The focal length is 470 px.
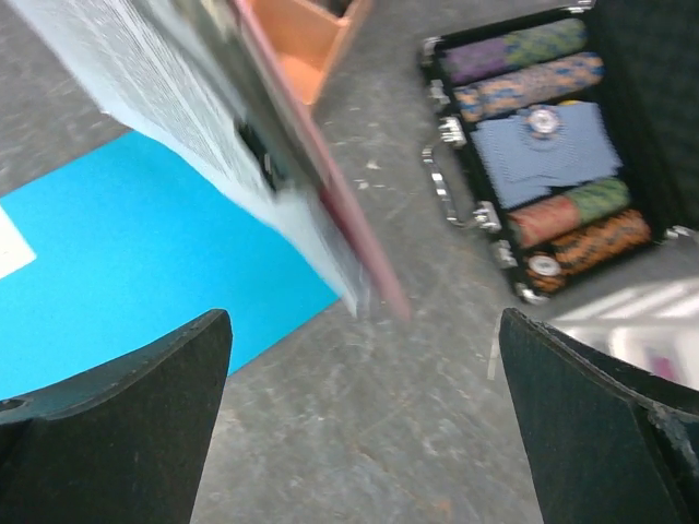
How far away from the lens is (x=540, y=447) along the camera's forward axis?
0.113 m

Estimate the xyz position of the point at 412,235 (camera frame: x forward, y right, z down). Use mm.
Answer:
(496, 67, -28)

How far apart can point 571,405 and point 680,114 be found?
0.541 m

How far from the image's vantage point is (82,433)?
7.4cm

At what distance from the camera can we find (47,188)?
0.417 meters

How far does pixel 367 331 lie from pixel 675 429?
41.4 cm

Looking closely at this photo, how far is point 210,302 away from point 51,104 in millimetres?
237

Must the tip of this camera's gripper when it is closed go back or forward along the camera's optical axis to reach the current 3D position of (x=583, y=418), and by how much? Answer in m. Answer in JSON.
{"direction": "back", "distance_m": 0.060}

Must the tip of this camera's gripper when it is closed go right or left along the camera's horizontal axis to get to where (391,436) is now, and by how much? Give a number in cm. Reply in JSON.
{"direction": "right", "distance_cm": 3.7}

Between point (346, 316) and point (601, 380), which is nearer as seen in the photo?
point (601, 380)

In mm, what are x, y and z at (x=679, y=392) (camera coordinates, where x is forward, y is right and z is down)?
(80, 58, 23)

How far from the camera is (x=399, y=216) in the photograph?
497 mm

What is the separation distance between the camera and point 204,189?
449 mm

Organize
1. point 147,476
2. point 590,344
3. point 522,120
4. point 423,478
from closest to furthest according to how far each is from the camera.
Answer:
point 147,476 → point 590,344 → point 423,478 → point 522,120

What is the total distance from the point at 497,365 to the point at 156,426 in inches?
17.62

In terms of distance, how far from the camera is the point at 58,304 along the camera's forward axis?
41.2 cm

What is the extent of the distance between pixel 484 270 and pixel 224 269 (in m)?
0.269

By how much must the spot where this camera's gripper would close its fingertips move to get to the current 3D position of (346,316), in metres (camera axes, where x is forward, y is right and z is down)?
(0.321, -0.007, 0.036)

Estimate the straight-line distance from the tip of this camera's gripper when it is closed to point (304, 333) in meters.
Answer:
0.319

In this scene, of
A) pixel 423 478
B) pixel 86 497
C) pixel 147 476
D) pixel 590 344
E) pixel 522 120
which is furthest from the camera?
pixel 522 120

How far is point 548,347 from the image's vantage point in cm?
10.7

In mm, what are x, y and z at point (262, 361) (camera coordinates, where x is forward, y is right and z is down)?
(450, -81, 94)

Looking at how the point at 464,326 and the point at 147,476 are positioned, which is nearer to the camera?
the point at 147,476

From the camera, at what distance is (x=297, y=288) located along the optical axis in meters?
0.461

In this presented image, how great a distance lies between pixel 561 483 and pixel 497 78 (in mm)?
480

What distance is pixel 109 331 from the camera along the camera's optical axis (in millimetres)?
420

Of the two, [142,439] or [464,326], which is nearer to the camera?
[142,439]
